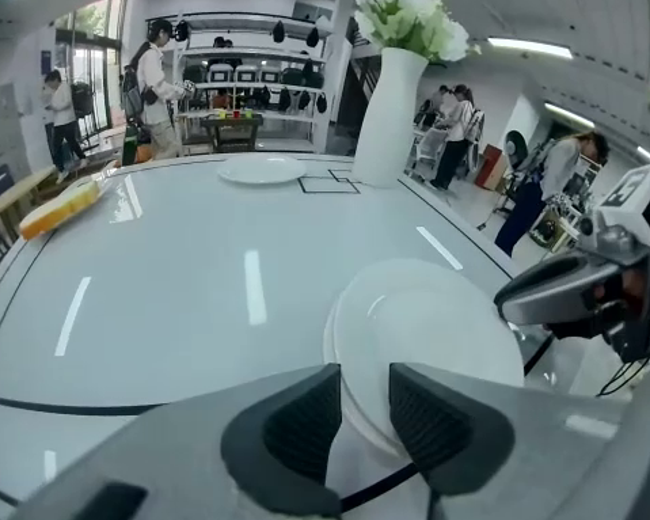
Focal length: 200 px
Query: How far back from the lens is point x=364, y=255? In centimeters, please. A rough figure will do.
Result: 22 centimeters.
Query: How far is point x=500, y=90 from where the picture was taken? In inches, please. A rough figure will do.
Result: 102 inches.
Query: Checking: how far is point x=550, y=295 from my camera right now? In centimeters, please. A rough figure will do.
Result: 9 centimeters.
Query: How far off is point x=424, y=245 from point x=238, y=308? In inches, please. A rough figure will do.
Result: 9 inches.
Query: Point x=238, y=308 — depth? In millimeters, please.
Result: 155 millimeters.
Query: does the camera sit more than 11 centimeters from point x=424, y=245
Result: Yes.
